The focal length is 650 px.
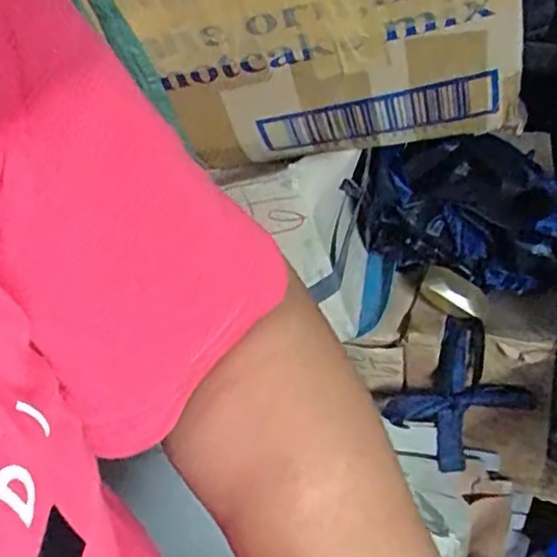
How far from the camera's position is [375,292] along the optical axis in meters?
0.560

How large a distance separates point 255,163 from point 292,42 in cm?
11.4

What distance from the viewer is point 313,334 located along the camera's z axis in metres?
0.288

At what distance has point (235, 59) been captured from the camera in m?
0.401

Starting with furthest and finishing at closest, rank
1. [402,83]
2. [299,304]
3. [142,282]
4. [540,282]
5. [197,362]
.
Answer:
[540,282], [402,83], [299,304], [197,362], [142,282]

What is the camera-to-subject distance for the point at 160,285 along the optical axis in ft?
0.760

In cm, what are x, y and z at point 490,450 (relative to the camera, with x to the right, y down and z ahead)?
(17.4, 14.0, 56.9)

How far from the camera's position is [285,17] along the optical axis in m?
0.374

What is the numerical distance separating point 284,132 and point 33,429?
0.326 meters

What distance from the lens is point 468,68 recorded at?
0.402m

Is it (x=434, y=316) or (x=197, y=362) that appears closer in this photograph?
(x=197, y=362)

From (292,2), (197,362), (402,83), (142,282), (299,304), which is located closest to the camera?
(142,282)

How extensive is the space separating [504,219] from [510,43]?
0.514ft

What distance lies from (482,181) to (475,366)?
0.467ft

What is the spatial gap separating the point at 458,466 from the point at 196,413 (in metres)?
0.350

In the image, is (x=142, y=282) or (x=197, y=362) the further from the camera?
(x=197, y=362)

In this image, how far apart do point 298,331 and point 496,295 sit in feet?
1.017

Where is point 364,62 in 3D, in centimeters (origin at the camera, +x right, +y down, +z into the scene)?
(5.3, -13.5, 39.6)

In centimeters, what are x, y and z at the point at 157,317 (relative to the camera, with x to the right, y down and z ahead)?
(-4.3, 1.4, 23.3)

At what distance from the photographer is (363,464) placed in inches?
9.94

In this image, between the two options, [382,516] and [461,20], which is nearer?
[382,516]

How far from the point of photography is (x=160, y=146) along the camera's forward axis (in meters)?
0.230

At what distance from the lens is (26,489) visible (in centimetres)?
15.5
